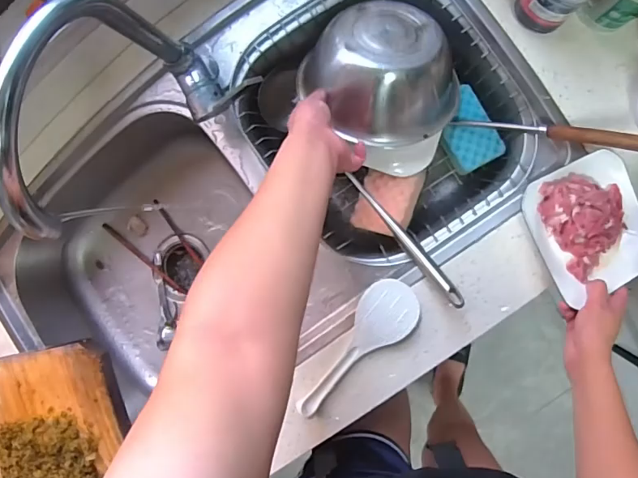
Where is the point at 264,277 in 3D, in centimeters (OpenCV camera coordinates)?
(-3.9, 2.7, 35.7)

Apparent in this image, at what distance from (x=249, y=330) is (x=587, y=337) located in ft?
1.177

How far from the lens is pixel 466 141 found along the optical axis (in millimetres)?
629

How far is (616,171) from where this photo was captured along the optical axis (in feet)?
1.747

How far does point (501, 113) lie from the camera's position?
2.018 feet

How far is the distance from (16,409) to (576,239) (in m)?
0.793

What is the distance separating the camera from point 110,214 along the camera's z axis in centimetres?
81.4

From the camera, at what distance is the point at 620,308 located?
0.478 meters

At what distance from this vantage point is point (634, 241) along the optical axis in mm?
526

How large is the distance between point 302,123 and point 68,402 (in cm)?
47.8

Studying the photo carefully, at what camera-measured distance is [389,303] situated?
0.576 m

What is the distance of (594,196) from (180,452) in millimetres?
501

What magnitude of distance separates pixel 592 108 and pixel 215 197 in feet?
1.882

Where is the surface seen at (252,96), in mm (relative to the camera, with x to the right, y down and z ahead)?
(-93, -192, 647)

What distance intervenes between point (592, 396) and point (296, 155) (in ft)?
1.231

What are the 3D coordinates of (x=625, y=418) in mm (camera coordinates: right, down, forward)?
(300, 172, 399)

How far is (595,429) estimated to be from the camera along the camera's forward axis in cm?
40.5

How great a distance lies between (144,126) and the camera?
0.779 m
